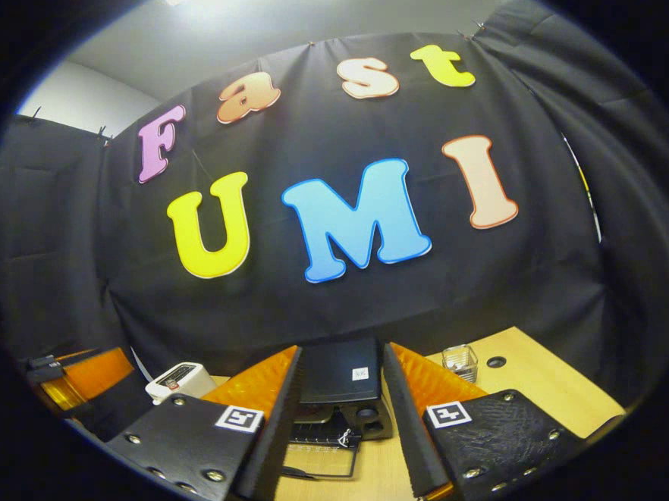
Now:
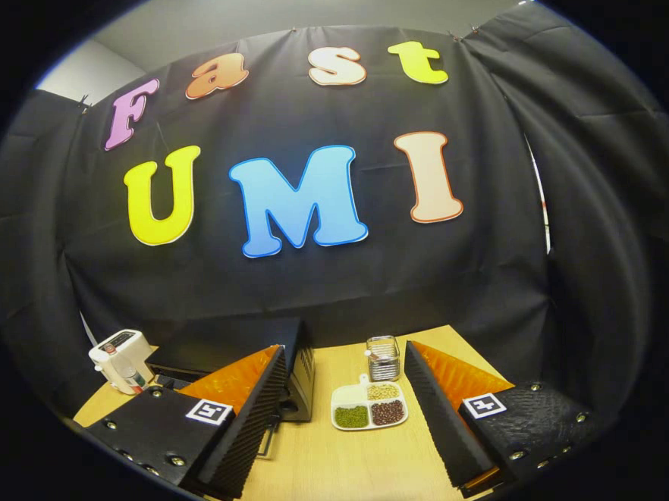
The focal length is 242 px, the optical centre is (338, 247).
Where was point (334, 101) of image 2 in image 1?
[375, 114]
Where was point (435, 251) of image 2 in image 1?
[497, 256]
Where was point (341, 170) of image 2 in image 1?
[397, 184]
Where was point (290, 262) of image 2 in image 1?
[356, 283]
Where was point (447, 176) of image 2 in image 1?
[498, 178]
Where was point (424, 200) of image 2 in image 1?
[480, 205]
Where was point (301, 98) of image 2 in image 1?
[341, 114]
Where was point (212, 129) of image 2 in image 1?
[255, 153]
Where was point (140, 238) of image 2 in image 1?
[194, 271]
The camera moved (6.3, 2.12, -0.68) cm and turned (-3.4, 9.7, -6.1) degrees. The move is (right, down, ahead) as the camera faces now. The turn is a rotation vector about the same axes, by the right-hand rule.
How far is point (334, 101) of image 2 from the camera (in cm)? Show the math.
Same point in image 1: (375, 114)
Lens distortion: too large to triangulate
Estimated depth ≈ 58.6 cm
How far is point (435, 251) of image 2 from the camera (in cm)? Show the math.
Same point in image 1: (497, 256)
Lens distortion: too large to triangulate
Estimated depth ≈ 65.3 cm
